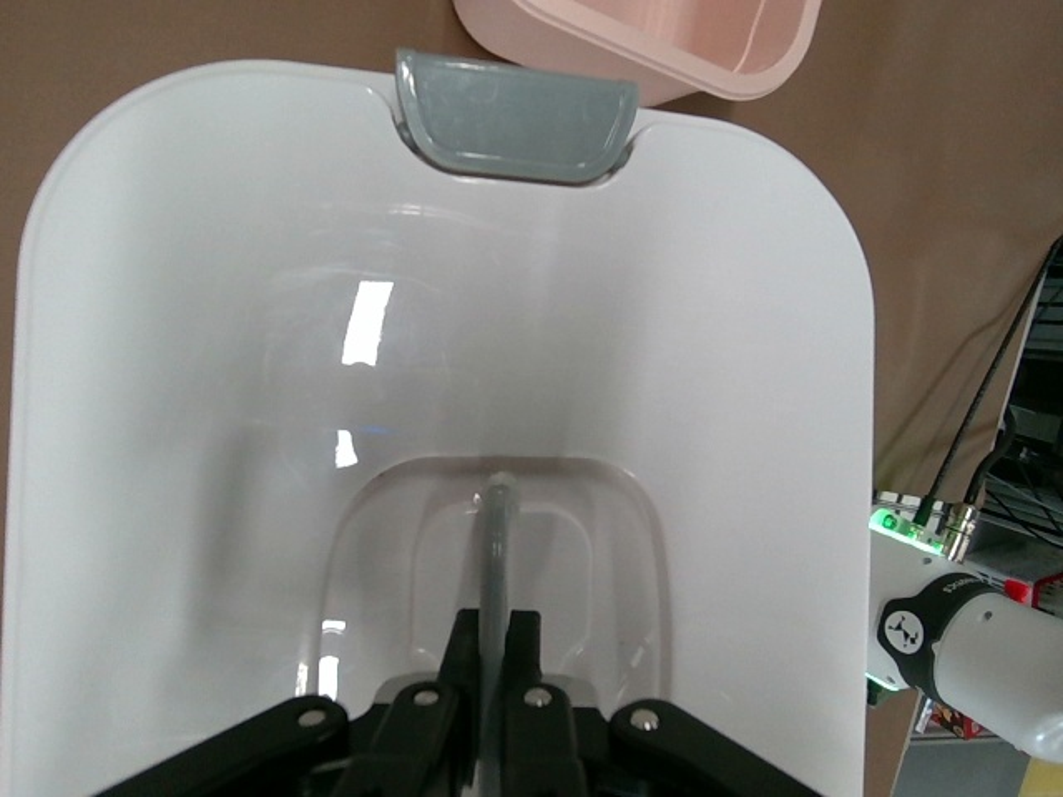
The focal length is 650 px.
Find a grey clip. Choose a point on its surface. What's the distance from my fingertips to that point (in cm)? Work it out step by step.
Where the fingertips would meet: pixel (496, 649), depth: about 16.4 cm
Grey clip: pixel (482, 117), depth: about 15.9 cm
Forward = object depth - fingertip depth = 15.9 - 16.4 = -0.5 cm
Right of the fingertips: about -0.3 cm
Down from the fingertips: about -13.4 cm
Total distance = sqrt(forward^2 + right^2 + down^2) = sqrt((-0.5)^2 + (-0.3)^2 + (-13.4)^2) = 13.4 cm
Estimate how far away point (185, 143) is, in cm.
15.3
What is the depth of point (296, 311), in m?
0.177
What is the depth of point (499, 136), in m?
0.162
